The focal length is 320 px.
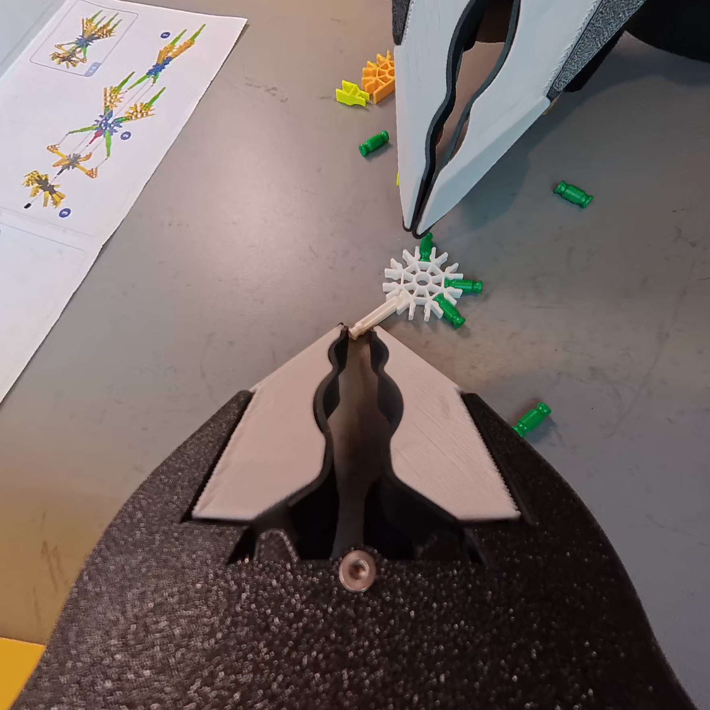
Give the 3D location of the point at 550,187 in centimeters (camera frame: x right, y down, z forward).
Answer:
(10.3, -8.8, 17.0)

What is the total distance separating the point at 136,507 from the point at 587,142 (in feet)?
0.822

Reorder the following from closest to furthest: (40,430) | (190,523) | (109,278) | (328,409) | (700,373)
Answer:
1. (190,523)
2. (328,409)
3. (700,373)
4. (40,430)
5. (109,278)

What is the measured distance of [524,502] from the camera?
0.065 m

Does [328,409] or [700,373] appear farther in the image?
[700,373]

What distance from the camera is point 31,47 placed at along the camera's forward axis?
243 mm

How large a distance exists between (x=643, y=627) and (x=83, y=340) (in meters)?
0.225

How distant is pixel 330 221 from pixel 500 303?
0.321 feet

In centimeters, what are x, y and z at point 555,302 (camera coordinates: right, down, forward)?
(9.5, -2.5, 15.1)

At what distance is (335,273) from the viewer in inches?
6.61

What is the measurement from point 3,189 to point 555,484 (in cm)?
31.8

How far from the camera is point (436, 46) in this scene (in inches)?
4.75

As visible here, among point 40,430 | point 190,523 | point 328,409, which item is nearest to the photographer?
point 190,523

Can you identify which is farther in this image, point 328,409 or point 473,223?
point 473,223

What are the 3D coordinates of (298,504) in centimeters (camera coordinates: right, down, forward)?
(-1.1, 3.1, 6.6)

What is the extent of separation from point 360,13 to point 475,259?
7.91 inches

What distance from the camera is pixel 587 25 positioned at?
4.11 inches

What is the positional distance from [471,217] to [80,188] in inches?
8.99

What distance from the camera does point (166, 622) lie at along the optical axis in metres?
0.046

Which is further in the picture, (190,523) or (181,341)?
(181,341)

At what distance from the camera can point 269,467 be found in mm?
73

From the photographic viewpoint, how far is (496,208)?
17.0 cm

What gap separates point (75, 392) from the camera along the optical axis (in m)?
0.161
